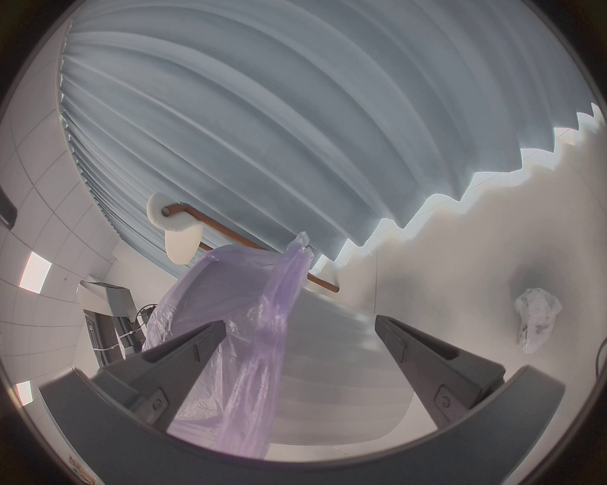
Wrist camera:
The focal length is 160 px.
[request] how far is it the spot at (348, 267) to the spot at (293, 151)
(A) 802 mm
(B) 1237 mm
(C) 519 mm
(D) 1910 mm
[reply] (C) 519 mm
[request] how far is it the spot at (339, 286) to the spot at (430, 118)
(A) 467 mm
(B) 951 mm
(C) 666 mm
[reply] (C) 666 mm
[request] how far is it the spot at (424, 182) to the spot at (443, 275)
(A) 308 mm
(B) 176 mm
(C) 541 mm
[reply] (A) 308 mm
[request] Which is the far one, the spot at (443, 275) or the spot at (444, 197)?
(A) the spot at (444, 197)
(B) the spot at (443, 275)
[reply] (A) the spot at (444, 197)
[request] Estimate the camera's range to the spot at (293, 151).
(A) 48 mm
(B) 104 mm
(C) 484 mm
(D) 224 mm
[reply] (C) 484 mm
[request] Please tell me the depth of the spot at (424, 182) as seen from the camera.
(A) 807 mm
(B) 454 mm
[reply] (B) 454 mm
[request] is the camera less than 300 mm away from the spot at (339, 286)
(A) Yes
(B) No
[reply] (B) No
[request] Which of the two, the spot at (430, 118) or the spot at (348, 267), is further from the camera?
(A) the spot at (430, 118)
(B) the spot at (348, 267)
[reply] (B) the spot at (348, 267)
